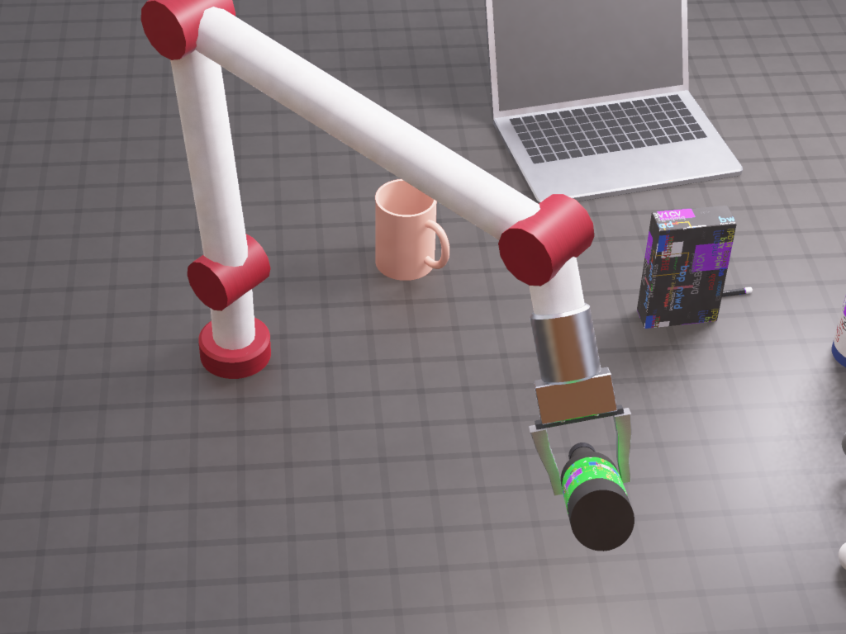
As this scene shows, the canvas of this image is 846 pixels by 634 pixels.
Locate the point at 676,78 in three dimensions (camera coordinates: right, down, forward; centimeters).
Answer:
(37.6, -35.4, 231.6)

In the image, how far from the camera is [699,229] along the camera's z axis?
185.6cm

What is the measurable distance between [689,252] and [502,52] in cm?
50.9

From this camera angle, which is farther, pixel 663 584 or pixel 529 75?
pixel 529 75

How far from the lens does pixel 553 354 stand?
5.009ft

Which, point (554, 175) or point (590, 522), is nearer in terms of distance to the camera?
point (590, 522)

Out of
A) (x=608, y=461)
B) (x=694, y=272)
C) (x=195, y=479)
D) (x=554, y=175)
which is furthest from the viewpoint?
(x=554, y=175)

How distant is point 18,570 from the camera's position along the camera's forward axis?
165.2cm

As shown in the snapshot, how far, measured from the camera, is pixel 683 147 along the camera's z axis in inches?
87.40

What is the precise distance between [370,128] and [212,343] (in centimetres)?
43.9

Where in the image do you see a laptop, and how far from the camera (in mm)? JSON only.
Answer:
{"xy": [599, 97], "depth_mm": 2294}

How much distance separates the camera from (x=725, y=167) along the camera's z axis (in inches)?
86.11

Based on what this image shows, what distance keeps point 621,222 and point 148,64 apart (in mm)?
775

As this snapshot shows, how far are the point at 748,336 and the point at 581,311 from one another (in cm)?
49.4

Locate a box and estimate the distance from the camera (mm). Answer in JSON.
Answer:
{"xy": [685, 266], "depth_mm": 1892}

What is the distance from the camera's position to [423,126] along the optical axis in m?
2.264

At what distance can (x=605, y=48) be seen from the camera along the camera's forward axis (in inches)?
89.39

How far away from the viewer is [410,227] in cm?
195.3

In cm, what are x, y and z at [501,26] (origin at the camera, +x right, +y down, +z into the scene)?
(11.2, -41.3, 221.9)
